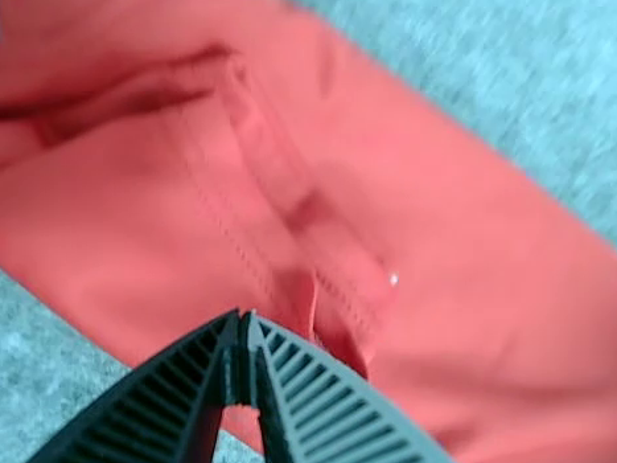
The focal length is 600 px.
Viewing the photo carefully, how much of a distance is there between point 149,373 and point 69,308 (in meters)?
0.07

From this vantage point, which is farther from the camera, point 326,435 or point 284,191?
point 284,191

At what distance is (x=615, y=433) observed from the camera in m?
0.21

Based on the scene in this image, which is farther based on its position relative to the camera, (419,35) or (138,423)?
(419,35)

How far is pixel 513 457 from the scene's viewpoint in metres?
0.20

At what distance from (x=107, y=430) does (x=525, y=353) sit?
16.1 cm

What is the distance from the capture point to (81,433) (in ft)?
0.28

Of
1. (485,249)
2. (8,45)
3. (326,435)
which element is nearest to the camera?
(326,435)

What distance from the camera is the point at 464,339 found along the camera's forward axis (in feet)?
0.67

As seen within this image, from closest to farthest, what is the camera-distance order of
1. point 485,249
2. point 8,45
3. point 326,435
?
point 326,435, point 8,45, point 485,249

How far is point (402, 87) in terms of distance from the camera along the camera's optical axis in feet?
0.66

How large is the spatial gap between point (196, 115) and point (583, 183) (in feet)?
0.47

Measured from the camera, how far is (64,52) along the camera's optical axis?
6.49 inches

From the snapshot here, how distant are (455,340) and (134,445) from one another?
0.14m

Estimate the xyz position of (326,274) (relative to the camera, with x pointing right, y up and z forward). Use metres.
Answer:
(0.006, -0.013, 0.184)

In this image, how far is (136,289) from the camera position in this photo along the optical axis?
164 mm

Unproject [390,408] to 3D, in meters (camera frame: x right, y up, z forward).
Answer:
(0.013, -0.028, 0.096)

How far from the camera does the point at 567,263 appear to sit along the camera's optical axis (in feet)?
0.70

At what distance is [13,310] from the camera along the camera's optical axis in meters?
0.17

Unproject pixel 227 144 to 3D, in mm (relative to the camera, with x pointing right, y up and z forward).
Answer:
(-24, 26, 176)

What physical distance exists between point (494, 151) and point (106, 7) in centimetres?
13.1

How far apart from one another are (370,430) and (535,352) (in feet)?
0.45

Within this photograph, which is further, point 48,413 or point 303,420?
point 48,413
